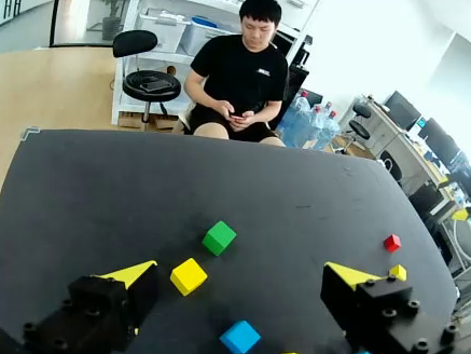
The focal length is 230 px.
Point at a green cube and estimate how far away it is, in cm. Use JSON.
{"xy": [219, 237], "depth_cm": 28.8}
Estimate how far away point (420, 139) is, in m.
2.22
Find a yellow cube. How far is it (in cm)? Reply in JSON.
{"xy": [188, 275], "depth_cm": 23.6}
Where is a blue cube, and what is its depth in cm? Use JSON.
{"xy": [240, 337], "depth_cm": 20.8}
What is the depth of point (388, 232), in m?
0.52
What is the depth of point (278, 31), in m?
1.56
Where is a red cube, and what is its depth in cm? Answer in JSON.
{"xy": [391, 243], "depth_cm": 45.2}
